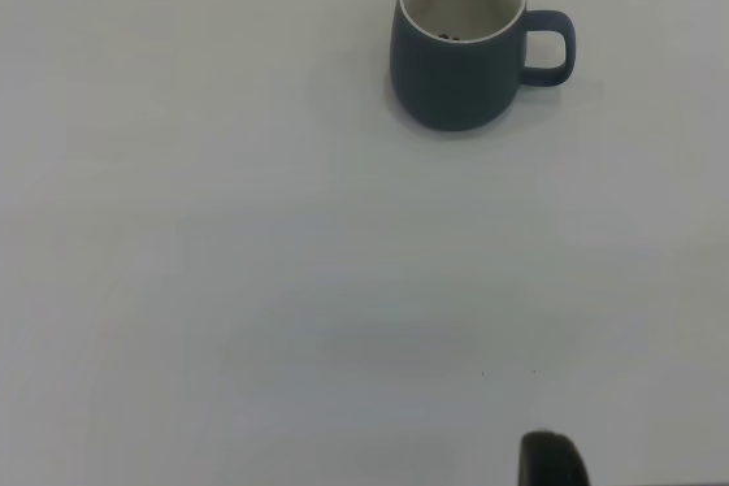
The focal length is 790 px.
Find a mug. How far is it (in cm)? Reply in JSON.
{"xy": [446, 82], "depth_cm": 51.9}
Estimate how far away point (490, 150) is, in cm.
55.9
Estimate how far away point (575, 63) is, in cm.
55.7
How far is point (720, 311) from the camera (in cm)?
50.8
